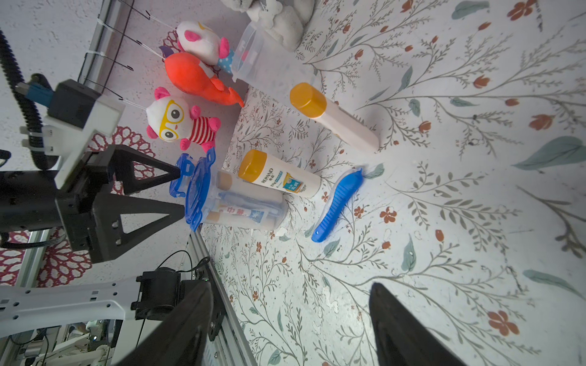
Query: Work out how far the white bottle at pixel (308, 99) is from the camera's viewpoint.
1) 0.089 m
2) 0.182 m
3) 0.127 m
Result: 2
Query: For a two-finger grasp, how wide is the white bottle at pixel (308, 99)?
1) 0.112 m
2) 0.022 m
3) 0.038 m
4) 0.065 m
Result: 2
